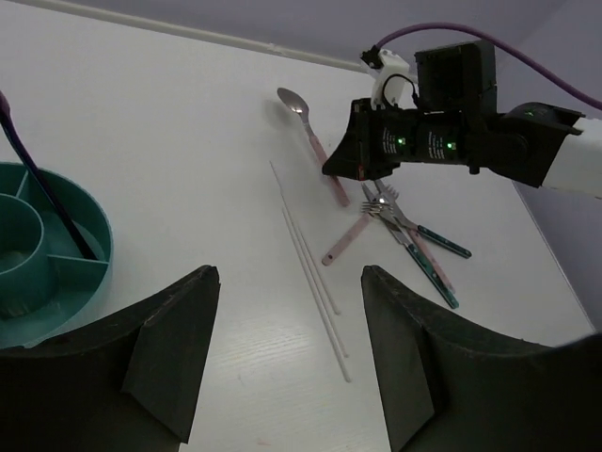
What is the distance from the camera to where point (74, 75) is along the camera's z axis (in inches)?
17.66

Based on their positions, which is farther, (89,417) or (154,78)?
(154,78)

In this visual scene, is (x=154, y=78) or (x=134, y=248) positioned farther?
(x=154, y=78)

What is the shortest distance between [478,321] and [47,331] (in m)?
0.543

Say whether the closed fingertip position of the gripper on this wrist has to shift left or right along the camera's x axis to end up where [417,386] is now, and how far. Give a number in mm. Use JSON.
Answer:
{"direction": "right", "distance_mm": 30}

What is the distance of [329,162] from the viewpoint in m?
0.512

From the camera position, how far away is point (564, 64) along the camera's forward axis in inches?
29.51

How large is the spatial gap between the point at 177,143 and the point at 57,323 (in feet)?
0.824

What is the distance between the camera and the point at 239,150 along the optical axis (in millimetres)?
505

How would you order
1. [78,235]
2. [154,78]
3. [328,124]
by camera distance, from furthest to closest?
[328,124], [154,78], [78,235]

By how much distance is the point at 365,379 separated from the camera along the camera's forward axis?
0.433 m

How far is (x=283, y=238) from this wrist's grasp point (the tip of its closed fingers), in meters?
0.321

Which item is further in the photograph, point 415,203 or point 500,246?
point 500,246

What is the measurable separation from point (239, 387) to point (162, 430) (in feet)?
0.980

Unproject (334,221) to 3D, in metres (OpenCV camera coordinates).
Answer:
(0.043, -0.014, 0.519)

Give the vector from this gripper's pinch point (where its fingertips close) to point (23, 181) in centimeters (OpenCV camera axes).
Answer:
(-20.3, -5.4, 12.3)

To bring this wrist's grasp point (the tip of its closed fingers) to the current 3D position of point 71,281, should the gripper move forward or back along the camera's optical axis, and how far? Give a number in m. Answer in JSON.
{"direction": "forward", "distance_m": 0.151}

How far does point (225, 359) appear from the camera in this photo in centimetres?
37.5

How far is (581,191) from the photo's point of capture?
317 mm

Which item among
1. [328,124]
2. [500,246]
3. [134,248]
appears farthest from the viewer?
[500,246]

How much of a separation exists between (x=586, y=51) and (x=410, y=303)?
35.24 inches

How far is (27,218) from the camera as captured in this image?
0.842 feet

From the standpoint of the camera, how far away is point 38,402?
54 millimetres

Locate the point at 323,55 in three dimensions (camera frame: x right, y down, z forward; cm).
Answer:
(3.8, -34.5, 71.7)

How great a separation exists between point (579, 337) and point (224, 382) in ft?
2.078

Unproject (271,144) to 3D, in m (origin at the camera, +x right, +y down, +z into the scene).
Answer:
(-0.047, -0.126, 0.535)

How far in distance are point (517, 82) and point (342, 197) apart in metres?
0.599
